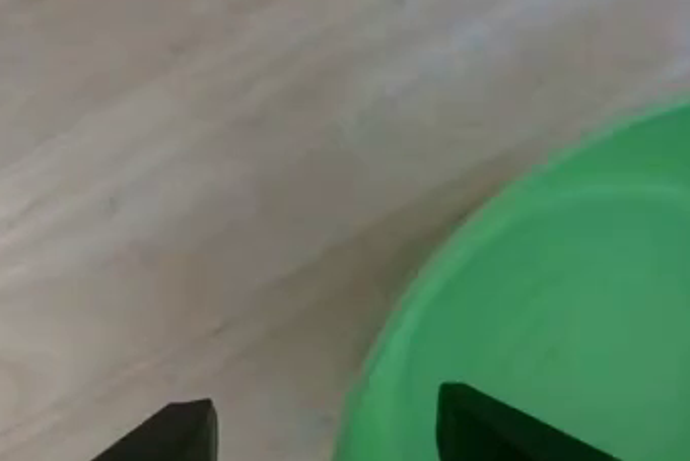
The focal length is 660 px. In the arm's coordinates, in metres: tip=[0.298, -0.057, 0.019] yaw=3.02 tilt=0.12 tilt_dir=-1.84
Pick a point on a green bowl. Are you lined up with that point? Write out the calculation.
Green bowl: pixel (658, 299)
Going straight down, the gripper lands at: (308, 356)
Error right in the picture ≈ 0.069 m
Error up in the picture ≈ 0.012 m
Picture right, in the arm's axes = (cos(yaw), sin(yaw)) = (cos(3.02), sin(3.02)) = (-0.993, 0.121)
Picture up, in the arm's axes = (-sin(yaw), cos(yaw)) = (-0.121, -0.993)
Move = error right × picture right + error up × picture up = 0.069 × (-0.993, 0.121) + 0.012 × (-0.121, -0.993) = (-0.070, -0.004) m
Goal = tip + move = (0.298, -0.057) + (-0.070, -0.004) = (0.228, -0.061) m
Distance to move = √((-0.070)² + (-0.004)²) = 0.070 m
Lined up (within 0.02 m)? 0.070 ≥ 0.02, so no
